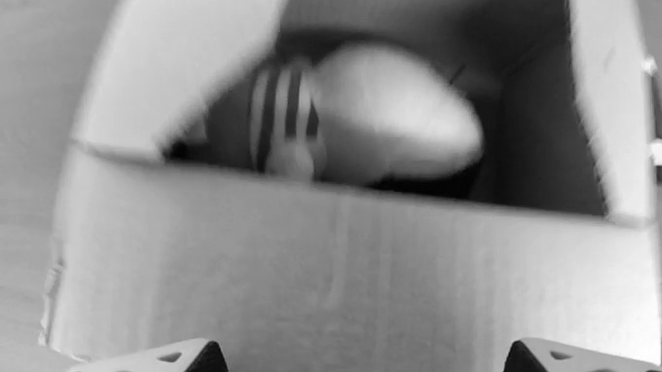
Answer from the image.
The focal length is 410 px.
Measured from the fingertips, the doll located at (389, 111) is 12.1 cm away.
